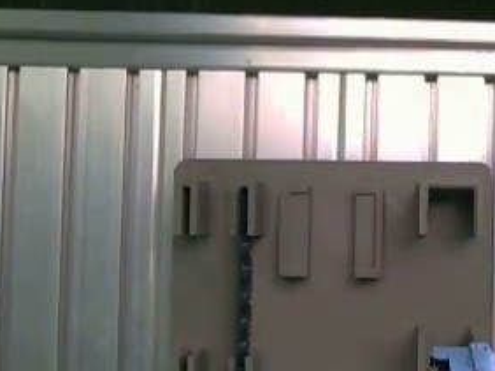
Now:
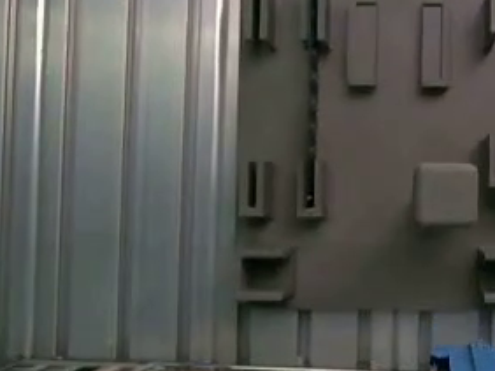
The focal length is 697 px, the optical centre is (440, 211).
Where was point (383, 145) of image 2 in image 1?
[317, 332]
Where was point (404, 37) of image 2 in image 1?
[337, 224]
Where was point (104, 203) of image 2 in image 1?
out of view
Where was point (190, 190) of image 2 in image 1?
out of view
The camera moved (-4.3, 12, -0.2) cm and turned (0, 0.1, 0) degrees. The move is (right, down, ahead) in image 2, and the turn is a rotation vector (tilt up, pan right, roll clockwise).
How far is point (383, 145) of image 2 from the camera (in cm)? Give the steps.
Match in image 1: (317, 332)
Lens distortion: small
Without the rotation = (317, 332) rotated by (0, -0.1, 0) degrees = (316, 332)
Shift in y = 332 - 145 = 187 px
Pixels from centre = 332 - 211 = 121 px
Depth = (focal length · move down - pixels from centre · move ahead) / shift = (697 · 12 - 121 · (-0.2)) / 187 = (8364 - (-24.2)) / 187 = 8388.2 / 187 = 44.9 cm
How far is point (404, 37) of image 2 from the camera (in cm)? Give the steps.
Match in image 1: (337, 224)
Lens distortion: small
Without the rotation = (337, 224) rotated by (0, -0.1, 0) degrees = (336, 224)
Shift in y = 224 - 37 = 187 px
Pixels from centre = 224 - 211 = 13 px
Depth = (focal length · move down - pixels from centre · move ahead) / shift = (697 · 12 - 13 · (-0.2)) / 187 = (8364 - (-2.6)) / 187 = 8366.6 / 187 = 44.7 cm
